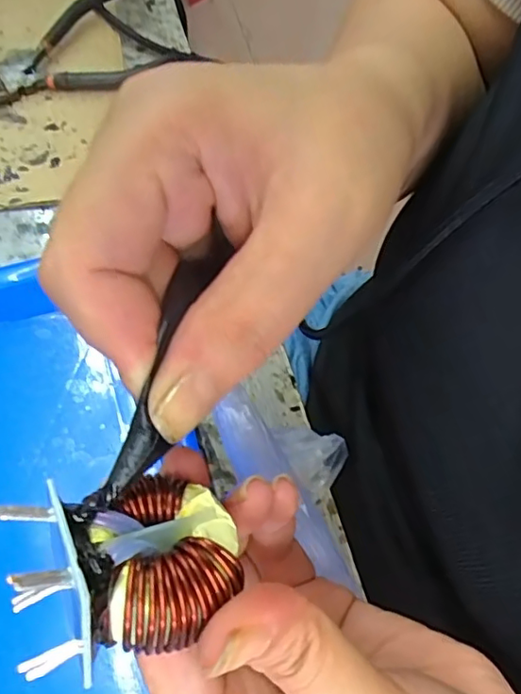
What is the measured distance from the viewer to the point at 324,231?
0.434 feet

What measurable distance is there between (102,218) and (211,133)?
0.03 meters

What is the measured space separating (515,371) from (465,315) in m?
0.03

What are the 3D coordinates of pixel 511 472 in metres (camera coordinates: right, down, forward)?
(0.086, 0.046, 0.205)

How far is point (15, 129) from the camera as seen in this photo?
0.36 meters

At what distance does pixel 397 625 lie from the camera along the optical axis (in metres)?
0.17

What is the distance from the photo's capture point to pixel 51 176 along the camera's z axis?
354mm

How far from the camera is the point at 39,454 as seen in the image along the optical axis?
0.28 meters

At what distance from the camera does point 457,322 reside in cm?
22.2

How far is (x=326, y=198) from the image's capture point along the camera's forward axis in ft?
0.44

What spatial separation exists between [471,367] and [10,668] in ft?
0.77

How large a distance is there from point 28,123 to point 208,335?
314mm

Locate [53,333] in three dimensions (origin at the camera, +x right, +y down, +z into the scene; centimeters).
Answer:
(-11.7, -0.6, 30.8)

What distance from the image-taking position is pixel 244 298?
0.13m

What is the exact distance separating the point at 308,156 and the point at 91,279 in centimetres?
5.6

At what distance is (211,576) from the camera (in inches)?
4.56

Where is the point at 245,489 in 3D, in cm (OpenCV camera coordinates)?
(-0.4, 3.8, 14.4)
